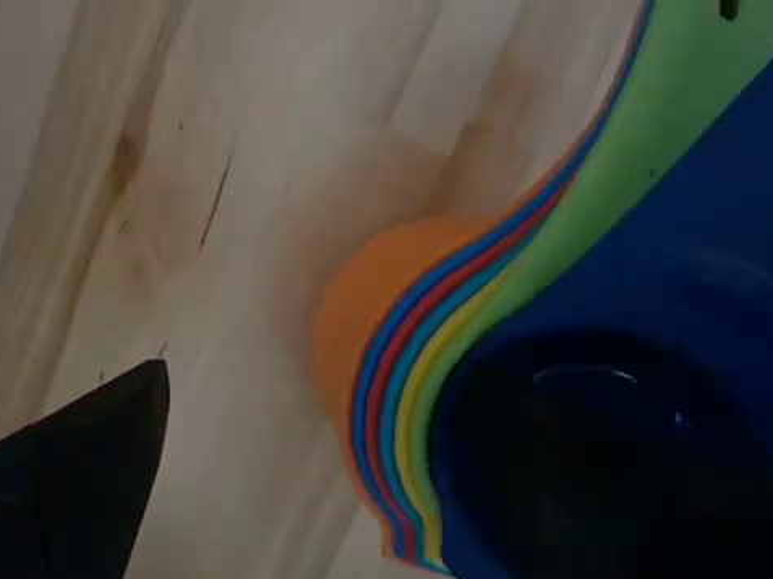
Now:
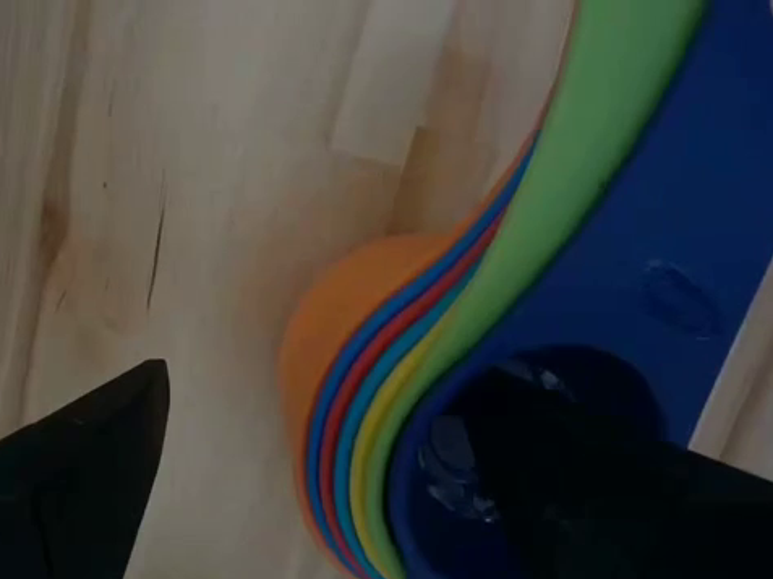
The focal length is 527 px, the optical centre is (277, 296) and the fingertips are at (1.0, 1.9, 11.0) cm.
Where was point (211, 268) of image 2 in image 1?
[263, 222]
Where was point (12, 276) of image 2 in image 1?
[79, 200]
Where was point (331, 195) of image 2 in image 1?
[382, 172]
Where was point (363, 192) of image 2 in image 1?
[411, 173]
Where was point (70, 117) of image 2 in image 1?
[160, 59]
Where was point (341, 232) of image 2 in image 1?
[386, 207]
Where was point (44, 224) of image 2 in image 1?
[118, 156]
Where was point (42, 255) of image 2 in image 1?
[112, 184]
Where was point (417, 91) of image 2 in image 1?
[472, 89]
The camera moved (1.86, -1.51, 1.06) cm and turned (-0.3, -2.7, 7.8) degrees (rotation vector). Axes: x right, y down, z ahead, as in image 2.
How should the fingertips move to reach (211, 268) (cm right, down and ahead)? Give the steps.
In image 1: (263, 222)
Lens distortion: small
Corrected for the turn = (263, 222) rotated by (0.3, 2.7, -7.8) degrees = (278, 220)
Disparity in x = 278 − 211 = 67 px
Pixels from centre = 278 − 277 = 1 px
Depth = (focal length × move right − pixels from centre × move ahead) ÷ disparity = (527 × 1.86 − 1 × 1.06) ÷ 67 = (980.22 − 1.06) ÷ 67 = 979.16 ÷ 67 = 14.6 cm
Right of the camera = (x − centre x) × depth ÷ focal length = (211 − 277) × 14.6 ÷ 527 = -1.8 cm
Down from the camera = (y − centre y) × depth ÷ focal length = (268 − 296) × 14.6 ÷ 527 = -0.8 cm
From the fingertips = (right, down, depth) − fingertips = (-1.8, -0.8, 14.6) − (1.0, 1.9, 11.0) = (-2.8, -2.7, 3.6) cm
Between the fingers? no
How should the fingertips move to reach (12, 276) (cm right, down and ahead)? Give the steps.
In image 1: (79, 200)
Lens distortion: small
Corrected for the turn = (79, 200) rotated by (0.3, 2.7, -7.8) degrees = (96, 224)
Disparity in x = 96 − 12 = 84 px
Pixels from centre = 96 − 277 = -181 px
Depth = (focal length × move right − pixels from centre × move ahead) ÷ disparity = (527 × 1.86 − (-181) × 1.06) ÷ 84 = (980.22 − (-191.86)) ÷ 84 = 1172.08 ÷ 84 = 14.0 cm
Right of the camera = (x − centre x) × depth ÷ focal length = (12 − 277) × 14.0 ÷ 527 = -7.0 cm
Down from the camera = (y − centre y) × depth ÷ focal length = (276 − 296) × 14.0 ÷ 527 = -0.5 cm
From the fingertips = (right, down, depth) − fingertips = (-7.0, -0.5, 14.0) − (1.0, 1.9, 11.0) = (-8.0, -2.4, 3.0) cm
Between the fingers? no
